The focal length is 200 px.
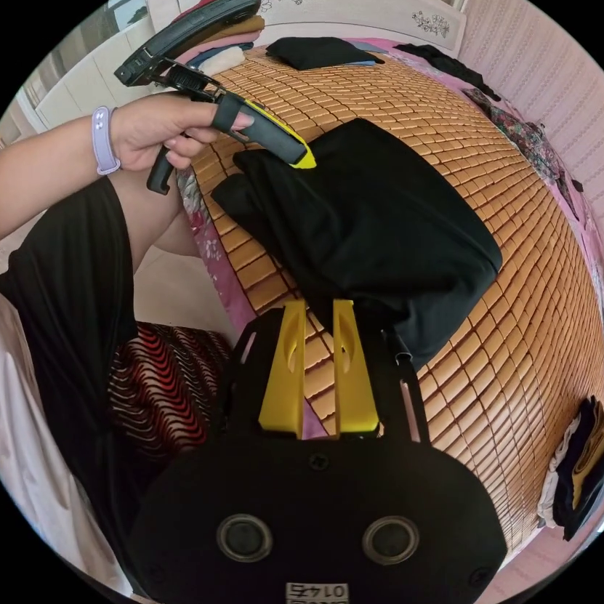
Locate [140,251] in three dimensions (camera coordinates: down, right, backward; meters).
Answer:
(-0.080, -0.264, -0.270)

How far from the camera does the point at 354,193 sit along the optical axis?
7.89 inches

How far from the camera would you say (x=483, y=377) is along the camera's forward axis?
0.578ft

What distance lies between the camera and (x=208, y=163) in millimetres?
240

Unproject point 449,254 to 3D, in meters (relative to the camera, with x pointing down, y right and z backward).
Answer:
(-0.050, 0.155, -0.177)

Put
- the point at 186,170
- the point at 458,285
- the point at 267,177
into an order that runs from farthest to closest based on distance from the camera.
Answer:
the point at 186,170
the point at 267,177
the point at 458,285

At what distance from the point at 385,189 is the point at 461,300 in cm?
14.6

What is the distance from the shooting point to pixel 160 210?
10.82 inches

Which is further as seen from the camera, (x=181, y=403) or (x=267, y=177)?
(x=181, y=403)

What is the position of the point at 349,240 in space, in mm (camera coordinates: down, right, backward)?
(-60, 46, -188)

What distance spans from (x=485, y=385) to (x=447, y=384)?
6.6 cm

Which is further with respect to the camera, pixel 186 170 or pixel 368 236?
pixel 186 170

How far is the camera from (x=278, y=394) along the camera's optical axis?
68 mm

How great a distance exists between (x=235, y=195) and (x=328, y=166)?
11.6 centimetres

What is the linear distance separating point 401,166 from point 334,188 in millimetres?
99

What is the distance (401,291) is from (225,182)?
235mm

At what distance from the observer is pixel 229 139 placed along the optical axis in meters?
0.25

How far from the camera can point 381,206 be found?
19.3cm

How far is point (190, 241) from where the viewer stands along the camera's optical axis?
0.40 m

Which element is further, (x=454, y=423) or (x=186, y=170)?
(x=186, y=170)

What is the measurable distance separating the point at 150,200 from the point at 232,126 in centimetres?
20.0

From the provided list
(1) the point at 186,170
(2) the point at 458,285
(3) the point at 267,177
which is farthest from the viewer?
(1) the point at 186,170

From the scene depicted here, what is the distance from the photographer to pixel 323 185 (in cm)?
20.8
